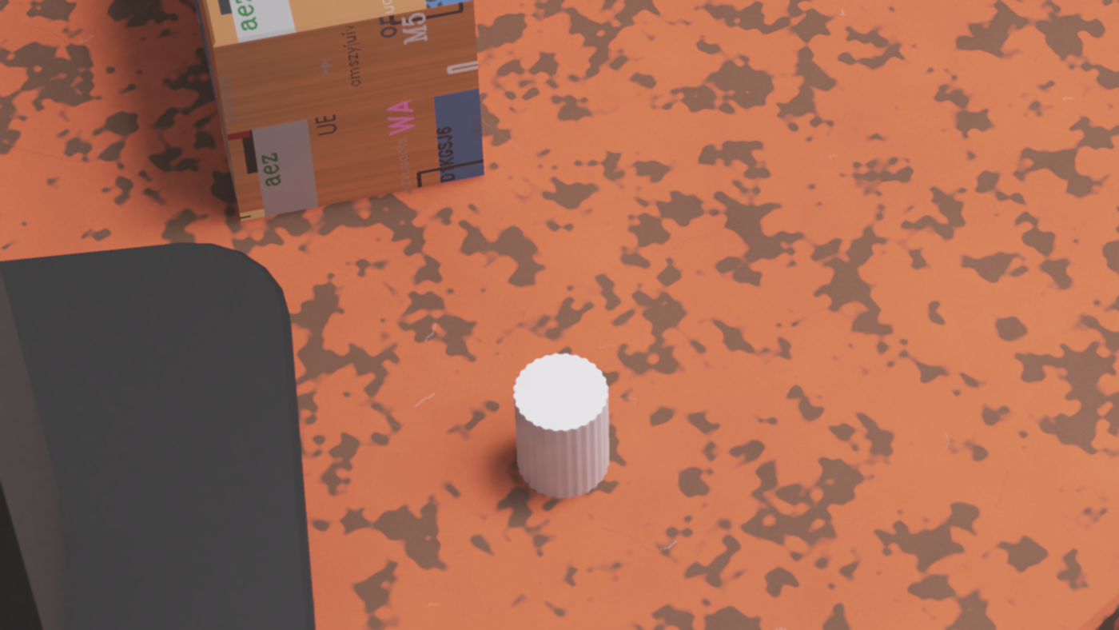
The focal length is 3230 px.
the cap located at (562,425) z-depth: 73.6 centimetres
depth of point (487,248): 80.3 centimetres
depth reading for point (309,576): 73.7 centimetres
